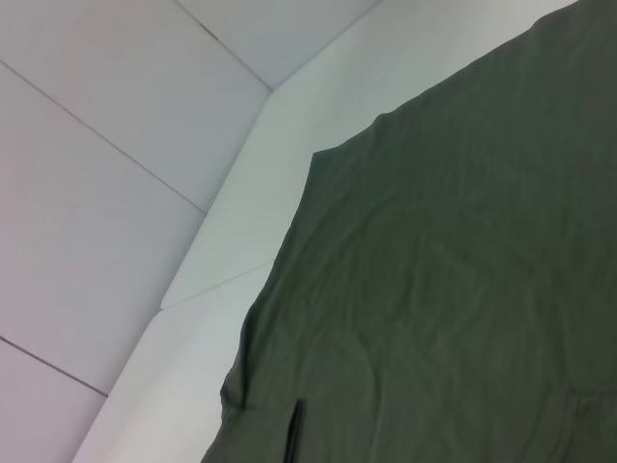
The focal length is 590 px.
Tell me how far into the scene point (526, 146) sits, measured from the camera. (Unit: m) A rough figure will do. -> about 0.48 m
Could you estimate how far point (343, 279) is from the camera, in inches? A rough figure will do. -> about 23 in
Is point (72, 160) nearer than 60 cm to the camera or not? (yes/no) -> no
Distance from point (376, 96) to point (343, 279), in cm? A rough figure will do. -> about 34 cm
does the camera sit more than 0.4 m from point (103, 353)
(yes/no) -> yes
